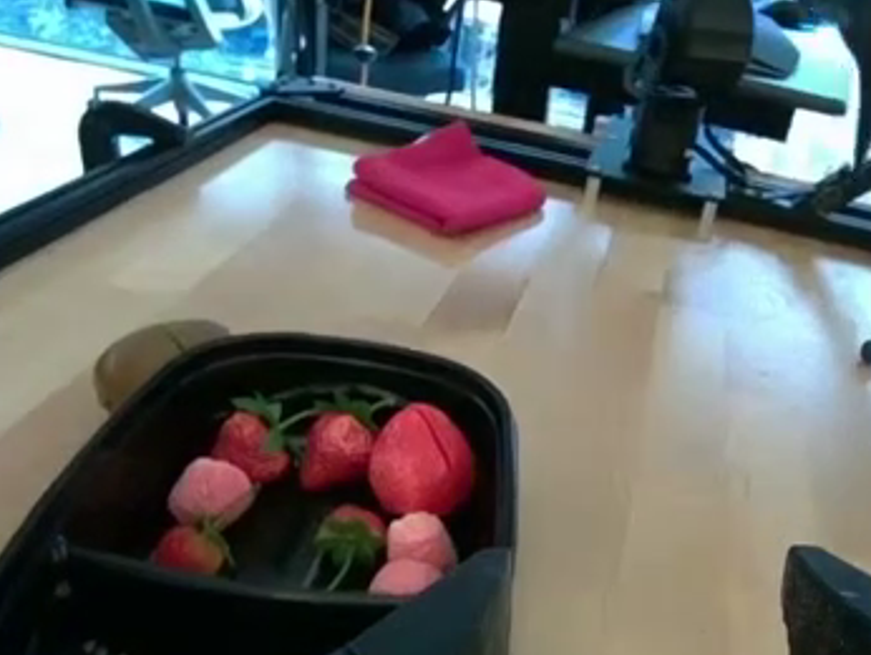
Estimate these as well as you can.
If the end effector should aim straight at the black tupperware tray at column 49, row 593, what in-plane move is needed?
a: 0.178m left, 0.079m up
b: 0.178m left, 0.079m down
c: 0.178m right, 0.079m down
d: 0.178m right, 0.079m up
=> b
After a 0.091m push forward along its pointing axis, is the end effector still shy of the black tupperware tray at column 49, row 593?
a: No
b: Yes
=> b
